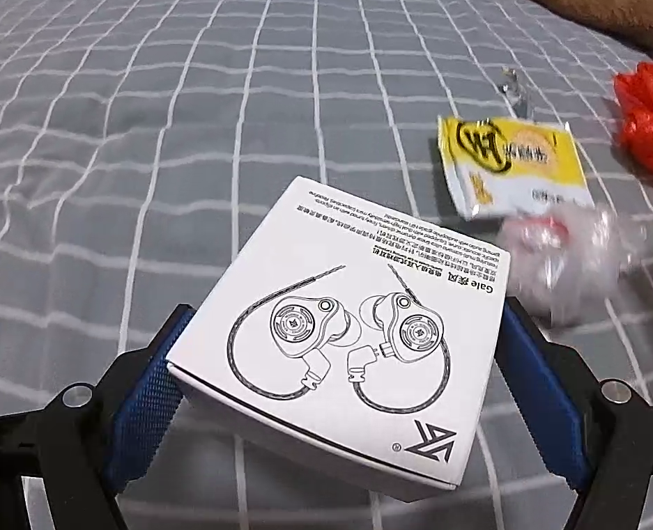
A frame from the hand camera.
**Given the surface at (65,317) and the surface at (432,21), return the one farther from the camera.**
surface at (432,21)

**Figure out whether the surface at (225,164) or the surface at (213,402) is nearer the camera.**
surface at (213,402)

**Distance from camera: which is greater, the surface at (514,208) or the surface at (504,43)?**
surface at (504,43)

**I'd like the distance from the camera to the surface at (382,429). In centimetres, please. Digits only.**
8.5

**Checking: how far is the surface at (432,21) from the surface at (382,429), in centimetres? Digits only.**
42.2

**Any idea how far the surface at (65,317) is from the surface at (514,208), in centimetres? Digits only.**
23.1

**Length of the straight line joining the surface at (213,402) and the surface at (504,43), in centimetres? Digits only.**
43.5

